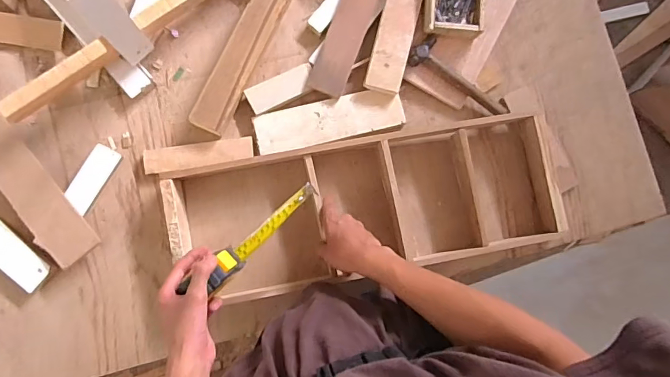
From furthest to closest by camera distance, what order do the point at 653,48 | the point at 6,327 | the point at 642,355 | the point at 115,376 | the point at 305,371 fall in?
the point at 653,48, the point at 115,376, the point at 6,327, the point at 305,371, the point at 642,355

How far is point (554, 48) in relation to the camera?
0.773m

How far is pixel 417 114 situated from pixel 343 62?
15.1 centimetres

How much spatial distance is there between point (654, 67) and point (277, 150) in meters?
1.502

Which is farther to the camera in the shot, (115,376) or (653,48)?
(653,48)

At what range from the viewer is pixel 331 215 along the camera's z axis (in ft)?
2.106

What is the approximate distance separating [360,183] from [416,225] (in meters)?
0.118

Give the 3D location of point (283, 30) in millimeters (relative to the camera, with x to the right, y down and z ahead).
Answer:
(-88, -270, 764)

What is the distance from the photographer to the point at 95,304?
27.15 inches

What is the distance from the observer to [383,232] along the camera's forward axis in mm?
737

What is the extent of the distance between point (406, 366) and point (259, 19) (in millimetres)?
568

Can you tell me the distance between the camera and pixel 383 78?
723mm

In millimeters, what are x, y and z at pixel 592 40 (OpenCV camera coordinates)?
(446, -256, 771)

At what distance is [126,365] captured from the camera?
0.682 metres

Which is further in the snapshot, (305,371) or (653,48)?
(653,48)

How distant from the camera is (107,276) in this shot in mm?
698

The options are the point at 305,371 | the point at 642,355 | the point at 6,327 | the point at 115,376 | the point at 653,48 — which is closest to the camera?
the point at 642,355

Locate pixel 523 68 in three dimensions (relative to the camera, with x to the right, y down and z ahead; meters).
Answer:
(0.328, -0.208, 0.774)

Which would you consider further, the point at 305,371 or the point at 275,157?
the point at 275,157

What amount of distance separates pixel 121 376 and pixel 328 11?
125.7cm

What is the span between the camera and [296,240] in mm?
710

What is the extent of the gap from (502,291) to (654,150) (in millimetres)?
792

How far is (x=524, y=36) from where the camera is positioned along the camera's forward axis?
30.70 inches
